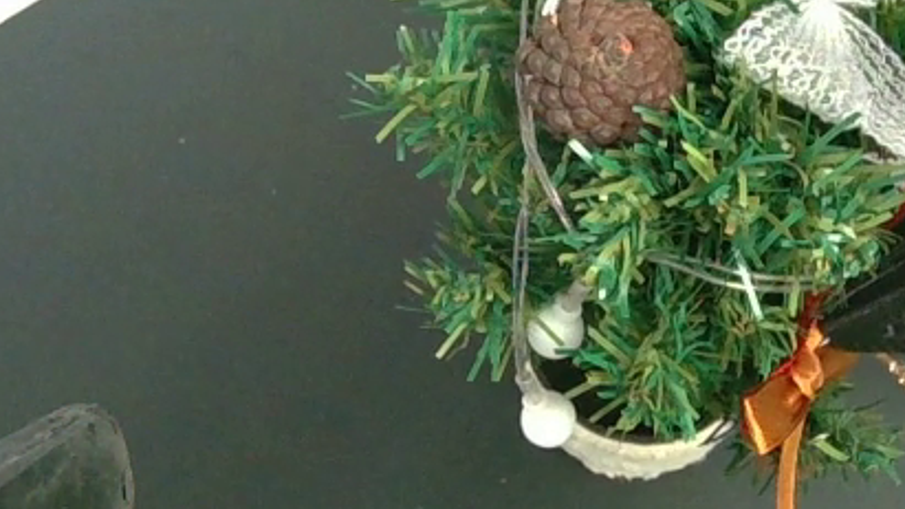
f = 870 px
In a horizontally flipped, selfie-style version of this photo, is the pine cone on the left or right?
Left
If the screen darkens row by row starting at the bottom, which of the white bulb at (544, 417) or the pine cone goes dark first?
The white bulb
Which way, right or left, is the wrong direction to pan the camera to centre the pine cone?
Left
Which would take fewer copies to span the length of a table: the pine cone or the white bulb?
The pine cone
